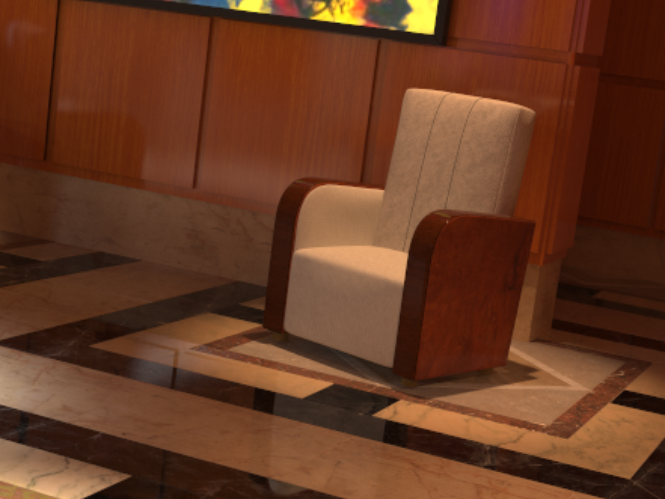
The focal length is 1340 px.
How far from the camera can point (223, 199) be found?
588 cm

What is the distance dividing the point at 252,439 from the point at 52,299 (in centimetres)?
167

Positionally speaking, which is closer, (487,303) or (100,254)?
(487,303)

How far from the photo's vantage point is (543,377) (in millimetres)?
4824

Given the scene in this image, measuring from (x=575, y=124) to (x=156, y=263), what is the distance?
2.02 m

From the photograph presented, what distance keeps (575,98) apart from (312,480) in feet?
7.73

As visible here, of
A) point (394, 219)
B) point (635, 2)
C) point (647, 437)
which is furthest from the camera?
point (635, 2)

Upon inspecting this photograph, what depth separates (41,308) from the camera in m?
4.94

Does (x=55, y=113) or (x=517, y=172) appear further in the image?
(x=55, y=113)

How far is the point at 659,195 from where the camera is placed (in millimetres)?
7231

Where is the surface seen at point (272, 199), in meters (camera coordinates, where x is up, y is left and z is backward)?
(0.21, 0.26, -5.76)

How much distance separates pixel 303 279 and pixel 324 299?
13 cm

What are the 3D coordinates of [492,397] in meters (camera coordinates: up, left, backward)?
(-0.50, -0.54, -4.46)

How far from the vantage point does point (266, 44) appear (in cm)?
570

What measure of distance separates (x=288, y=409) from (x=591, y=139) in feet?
12.6

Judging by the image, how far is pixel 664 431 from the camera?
430 cm

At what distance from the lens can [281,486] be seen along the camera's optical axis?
11.0 ft

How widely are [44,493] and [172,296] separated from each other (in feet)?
7.66

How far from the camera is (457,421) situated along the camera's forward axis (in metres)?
4.13

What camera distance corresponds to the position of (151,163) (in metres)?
6.00

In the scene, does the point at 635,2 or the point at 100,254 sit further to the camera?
the point at 635,2

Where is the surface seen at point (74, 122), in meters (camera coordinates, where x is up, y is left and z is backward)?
(0.58, 1.18, -6.14)

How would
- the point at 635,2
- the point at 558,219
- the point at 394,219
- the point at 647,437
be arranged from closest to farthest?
the point at 647,437 → the point at 394,219 → the point at 558,219 → the point at 635,2
